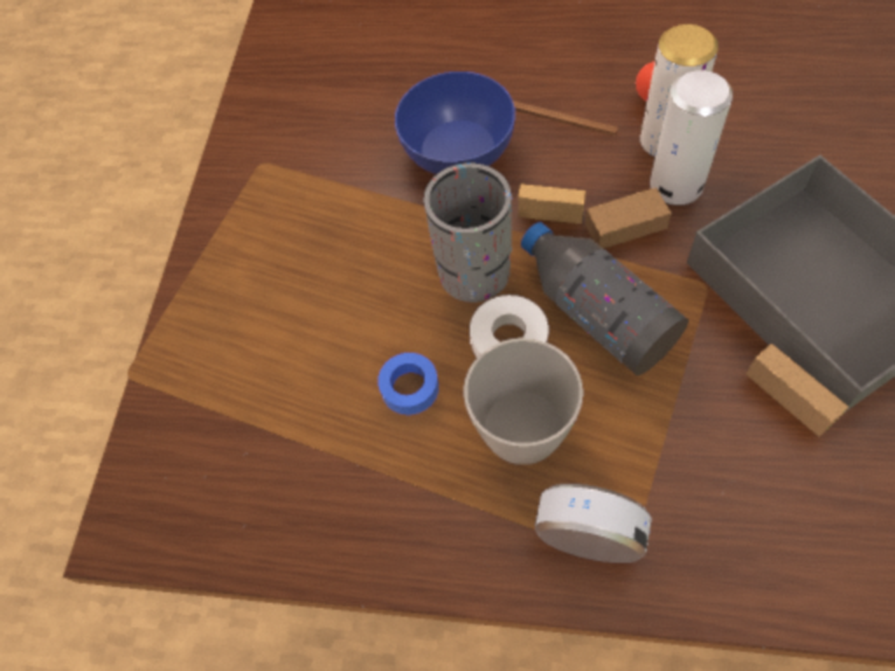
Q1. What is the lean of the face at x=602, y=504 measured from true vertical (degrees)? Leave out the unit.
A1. 86

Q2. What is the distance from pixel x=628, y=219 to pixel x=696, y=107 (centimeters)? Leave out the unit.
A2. 12

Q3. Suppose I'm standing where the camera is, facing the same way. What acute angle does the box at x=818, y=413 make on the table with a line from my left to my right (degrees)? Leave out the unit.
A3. 51

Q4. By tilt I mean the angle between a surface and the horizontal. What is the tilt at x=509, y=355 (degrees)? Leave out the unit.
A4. 83

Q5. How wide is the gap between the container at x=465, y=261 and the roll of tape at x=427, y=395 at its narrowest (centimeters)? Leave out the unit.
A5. 8

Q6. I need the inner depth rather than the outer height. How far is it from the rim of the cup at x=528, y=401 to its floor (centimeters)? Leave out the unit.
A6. 7

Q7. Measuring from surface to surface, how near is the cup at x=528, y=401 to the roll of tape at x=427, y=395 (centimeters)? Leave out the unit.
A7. 4

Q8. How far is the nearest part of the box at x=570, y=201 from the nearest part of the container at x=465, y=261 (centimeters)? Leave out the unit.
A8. 4

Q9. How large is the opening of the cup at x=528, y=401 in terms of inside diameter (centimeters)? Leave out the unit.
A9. 9

